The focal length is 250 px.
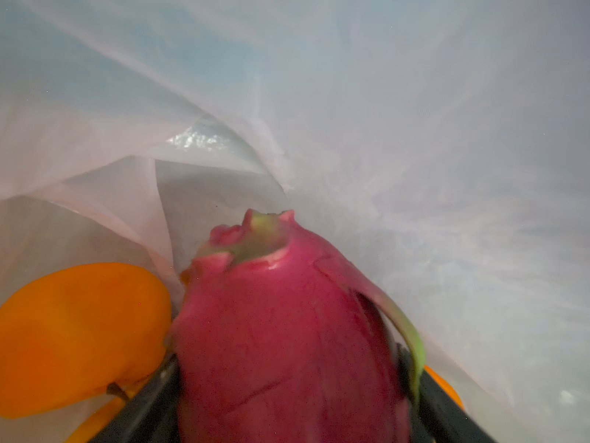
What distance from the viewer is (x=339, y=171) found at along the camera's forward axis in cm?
21.1

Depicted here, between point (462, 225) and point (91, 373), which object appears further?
point (462, 225)

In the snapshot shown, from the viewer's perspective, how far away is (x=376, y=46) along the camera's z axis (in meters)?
0.24

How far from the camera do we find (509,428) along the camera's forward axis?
195 mm

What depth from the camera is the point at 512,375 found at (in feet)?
0.67

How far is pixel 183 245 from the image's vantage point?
17.9cm

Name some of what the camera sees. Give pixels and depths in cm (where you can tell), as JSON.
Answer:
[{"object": "orange fruit", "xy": [69, 337], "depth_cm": 10.4}, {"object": "magenta dragon fruit", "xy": [283, 326]}]

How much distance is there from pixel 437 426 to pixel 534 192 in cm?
26.4

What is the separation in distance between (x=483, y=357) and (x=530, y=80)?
0.27 meters

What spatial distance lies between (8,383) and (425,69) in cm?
35.3

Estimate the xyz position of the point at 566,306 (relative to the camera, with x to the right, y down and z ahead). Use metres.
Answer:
(0.239, 0.070, 0.223)

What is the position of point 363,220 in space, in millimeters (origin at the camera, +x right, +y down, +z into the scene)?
(57, -1, 207)

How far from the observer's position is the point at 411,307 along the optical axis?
0.20 meters

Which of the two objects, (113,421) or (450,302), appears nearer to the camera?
(113,421)

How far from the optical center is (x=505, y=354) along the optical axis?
20.6 cm

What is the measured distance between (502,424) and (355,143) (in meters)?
0.23

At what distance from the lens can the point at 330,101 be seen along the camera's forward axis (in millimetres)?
222

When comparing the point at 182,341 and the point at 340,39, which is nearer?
the point at 182,341
